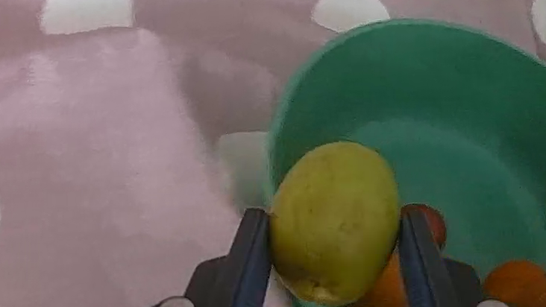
Please work out how wide the yellow-green mango at (335,232) is. Use centimeters. Format: JSON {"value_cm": 3.3}
Looking at this photo, what's the depth of the yellow-green mango at (335,232) in centimeters? Format: JSON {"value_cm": 10.5}
What's the length of the vector from the yellow-green mango at (335,232) to the green bowl at (458,85) in centimeters? Format: JSON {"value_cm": 18.8}
